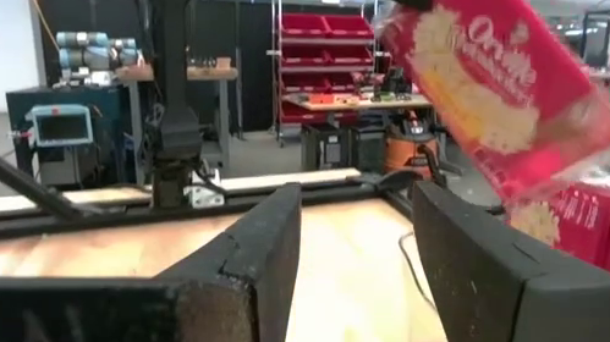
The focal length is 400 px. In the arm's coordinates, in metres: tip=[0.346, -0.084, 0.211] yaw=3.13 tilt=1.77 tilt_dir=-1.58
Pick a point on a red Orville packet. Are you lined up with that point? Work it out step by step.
Red Orville packet: at (526, 112)
Spot straight below the gripper: below the image
Gap right in the image: about 0.117 m
Gap up in the image: about 0.136 m
Image right, in the arm's axes = (cos(yaw), sin(yaw)) = (cos(3.13), sin(3.13)) = (-1.000, 0.012)
Image up, in the arm's axes = (-sin(yaw), cos(yaw)) = (-0.012, -1.000)
Move = gap right * image right + gap up * image up = 0.117 * (-1.000, 0.012) + 0.136 * (-0.012, -1.000) = (-0.119, -0.135) m
Goal = tip + move = (0.346, -0.084) + (-0.119, -0.135) = (0.227, -0.219) m
Distance to move = sqrt((-0.119)^2 + (-0.135)^2) = 0.180 m
Lined up (within 0.02 m)? 0.180 >= 0.02, so no
